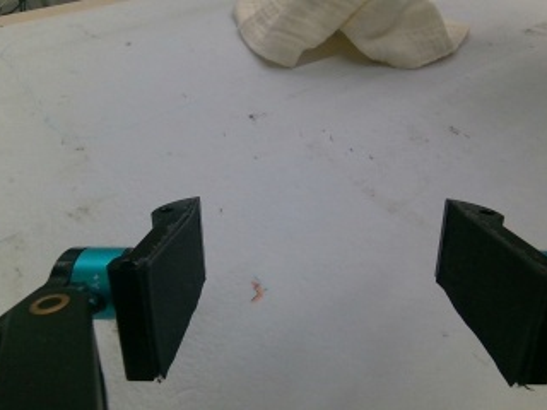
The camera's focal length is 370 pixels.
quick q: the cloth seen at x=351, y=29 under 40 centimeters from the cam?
Yes
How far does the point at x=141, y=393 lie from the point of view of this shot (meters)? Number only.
0.148
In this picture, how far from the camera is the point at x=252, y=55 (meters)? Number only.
0.331
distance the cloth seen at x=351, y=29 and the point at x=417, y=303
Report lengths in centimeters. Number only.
23.8
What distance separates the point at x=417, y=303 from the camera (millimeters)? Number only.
176
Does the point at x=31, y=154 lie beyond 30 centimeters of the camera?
No
